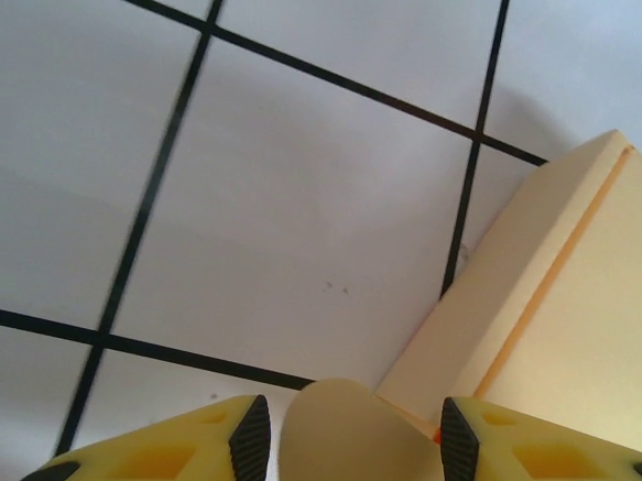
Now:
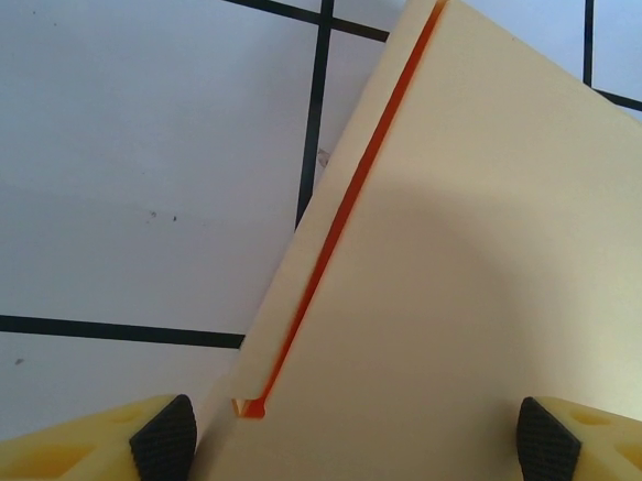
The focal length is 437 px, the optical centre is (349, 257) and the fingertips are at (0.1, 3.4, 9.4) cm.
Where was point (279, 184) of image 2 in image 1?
[428, 270]
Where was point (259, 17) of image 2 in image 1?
[425, 127]
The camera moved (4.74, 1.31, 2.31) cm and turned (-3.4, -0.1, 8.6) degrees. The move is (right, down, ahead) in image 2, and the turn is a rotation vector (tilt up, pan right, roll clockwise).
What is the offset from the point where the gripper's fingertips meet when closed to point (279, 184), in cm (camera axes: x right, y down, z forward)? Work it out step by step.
Same point in image 1: (428, 270)
Lens distortion: small
Corrected for the turn = (428, 270) rotated by (3.4, 0.1, -8.6) degrees = (428, 232)
Parallax in x = 428 - 279 = 149 px
Pixels from centre = 428 - 349 = 79 px
Depth = (focal length × move right - pixels from centre × move ahead) / parallax = (437 × 4.74 - 79 × 2.31) / 149 = (2071.38 - 182.49) / 149 = 1888.89 / 149 = 12.7 cm
Right of the camera = (x - centre x) × depth / focal length = (279 - 349) × 12.7 / 437 = -2.0 cm
Down from the camera = (y - centre y) × depth / focal length = (184 - 257) × 12.7 / 437 = -2.1 cm
Offset = (right, down, depth) - fingertips = (-2.0, -2.1, 12.7) - (0.1, 3.4, 9.4) = (-2.1, -5.5, 3.3) cm
If I closed now, would that point be between the fingertips? no
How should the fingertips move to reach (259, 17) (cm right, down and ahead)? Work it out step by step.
Same point in image 1: (425, 127)
Lens distortion: small
Corrected for the turn = (425, 127) rotated by (3.4, 0.1, -8.6) degrees = (405, 88)
Parallax in x = 405 - 259 = 146 px
Pixels from centre = 405 - 349 = 56 px
Depth = (focal length × move right - pixels from centre × move ahead) / parallax = (437 × 4.74 - 56 × 2.31) / 146 = (2071.38 - 129.36) / 146 = 1942.02 / 146 = 13.3 cm
Right of the camera = (x - centre x) × depth / focal length = (259 - 349) × 13.3 / 437 = -2.7 cm
Down from the camera = (y - centre y) × depth / focal length = (17 - 257) × 13.3 / 437 = -7.3 cm
Offset = (right, down, depth) - fingertips = (-2.7, -7.3, 13.3) - (0.1, 3.4, 9.4) = (-2.8, -10.7, 3.9) cm
If I closed now, would that point be between the fingertips? no
